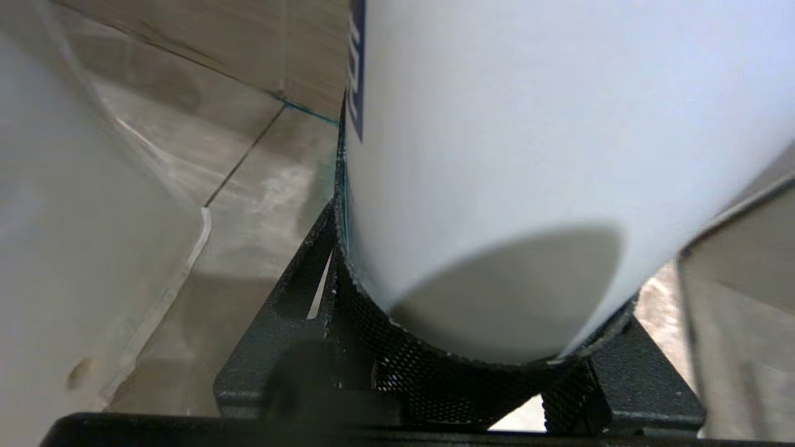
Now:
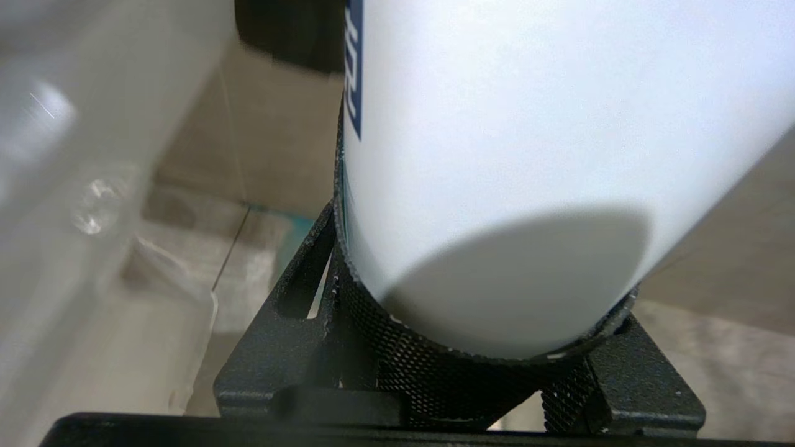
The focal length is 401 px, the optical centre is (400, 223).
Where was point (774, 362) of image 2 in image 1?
out of view
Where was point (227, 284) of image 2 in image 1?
[231, 200]
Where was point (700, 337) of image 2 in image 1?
out of view
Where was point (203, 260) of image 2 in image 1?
[200, 159]
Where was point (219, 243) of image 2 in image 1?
[230, 141]
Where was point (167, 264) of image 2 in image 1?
[140, 150]
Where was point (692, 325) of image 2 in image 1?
out of view
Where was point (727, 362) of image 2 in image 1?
out of view
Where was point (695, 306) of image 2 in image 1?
out of view
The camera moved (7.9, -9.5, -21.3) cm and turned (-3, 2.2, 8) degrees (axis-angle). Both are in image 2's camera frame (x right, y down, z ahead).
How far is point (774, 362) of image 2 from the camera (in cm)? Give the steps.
Match in image 1: out of view, so can't triangulate
Estimated depth ≈ 60.3 cm
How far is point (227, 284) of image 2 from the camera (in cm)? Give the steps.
Match in image 1: (231, 200)
Lens distortion: small
With the camera's turn undone = (231, 200) rotated by (3, -2.2, -8) degrees = (209, 204)
Shift in y = 204 − 284 = -80 px
Pixels from centre = 204 − 223 = -19 px
Depth = (focal length × move down − pixels from centre × move ahead) / shift = (401 × (-9.5) − (-19) × (-21.3)) / (-80) = (-3809.5 − 404.7) / (-80) = -4214.2 / (-80) = 52.7 cm
